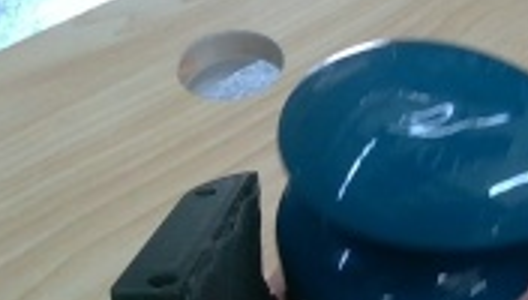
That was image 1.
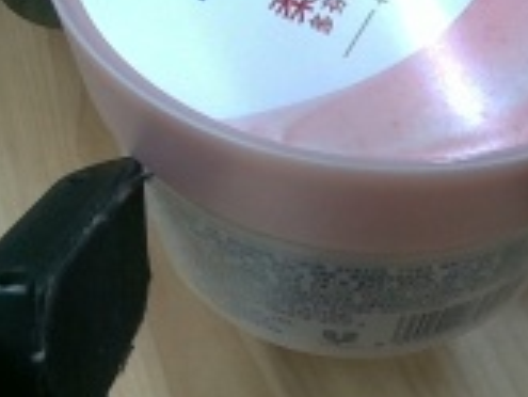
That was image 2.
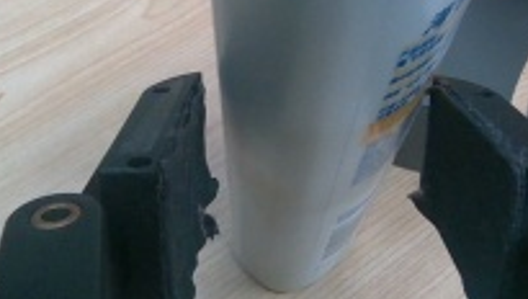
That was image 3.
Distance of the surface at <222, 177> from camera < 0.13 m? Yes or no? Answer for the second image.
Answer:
Yes.
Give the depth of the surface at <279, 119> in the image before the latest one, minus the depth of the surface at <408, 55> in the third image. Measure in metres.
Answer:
-0.021
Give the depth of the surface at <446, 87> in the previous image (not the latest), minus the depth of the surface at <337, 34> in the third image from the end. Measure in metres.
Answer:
-0.255
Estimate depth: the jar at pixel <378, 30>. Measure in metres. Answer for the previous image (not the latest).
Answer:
0.076
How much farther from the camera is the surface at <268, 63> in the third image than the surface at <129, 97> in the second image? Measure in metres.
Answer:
0.021
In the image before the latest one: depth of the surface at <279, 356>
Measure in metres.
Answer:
0.187
